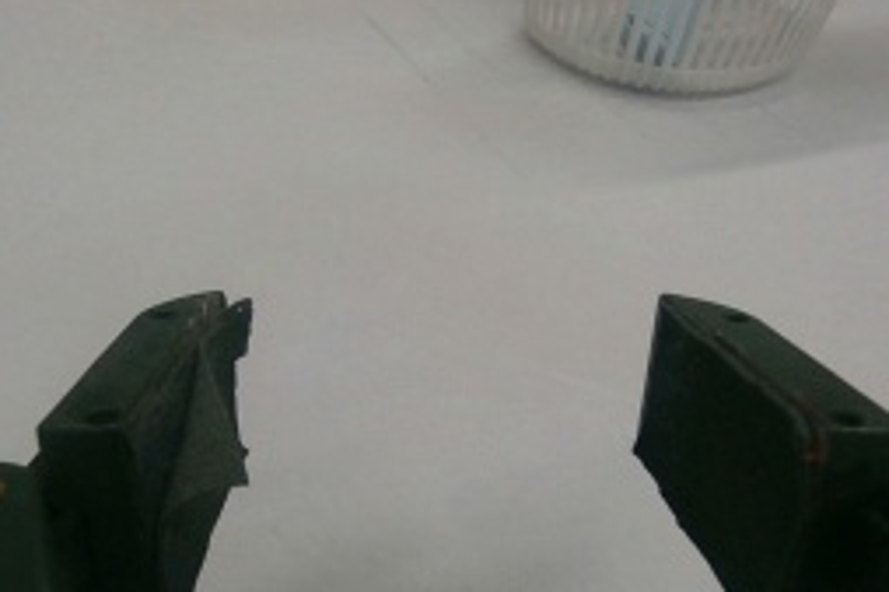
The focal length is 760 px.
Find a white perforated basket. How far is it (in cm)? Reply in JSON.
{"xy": [677, 36], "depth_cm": 27.5}
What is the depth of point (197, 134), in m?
0.251
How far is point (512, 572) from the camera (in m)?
0.152
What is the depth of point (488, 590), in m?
0.149
